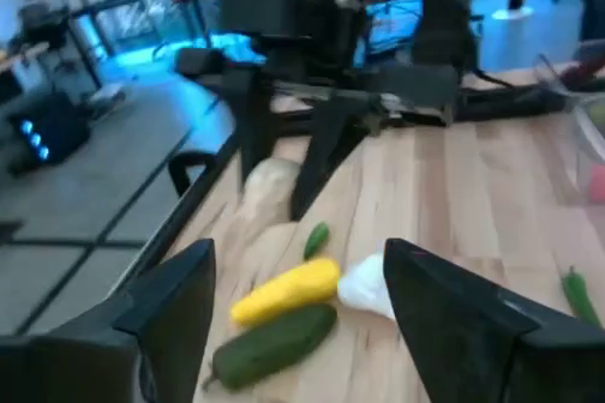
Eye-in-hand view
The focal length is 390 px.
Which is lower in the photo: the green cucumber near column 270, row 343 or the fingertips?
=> the green cucumber near column 270, row 343
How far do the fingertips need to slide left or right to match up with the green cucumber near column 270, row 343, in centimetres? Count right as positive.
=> -0.5
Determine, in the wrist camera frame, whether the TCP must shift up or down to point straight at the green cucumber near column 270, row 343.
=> down
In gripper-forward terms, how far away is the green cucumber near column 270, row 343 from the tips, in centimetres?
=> 18.2
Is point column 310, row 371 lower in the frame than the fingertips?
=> yes
